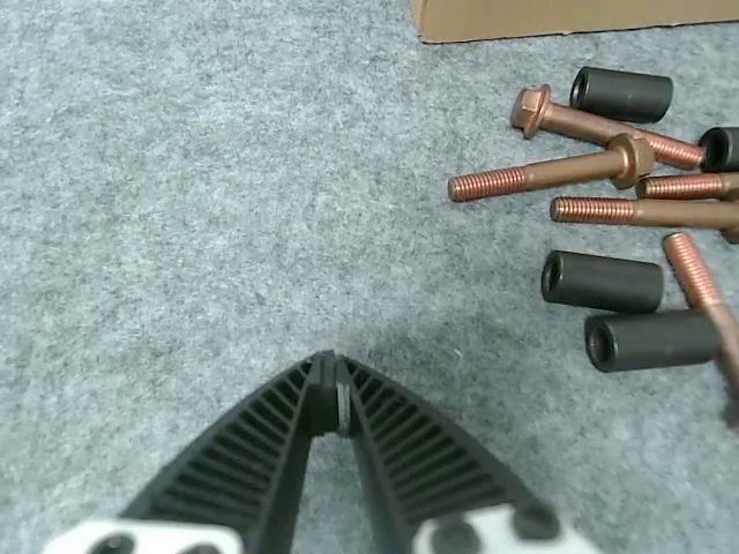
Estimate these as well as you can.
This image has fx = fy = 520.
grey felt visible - Yes.
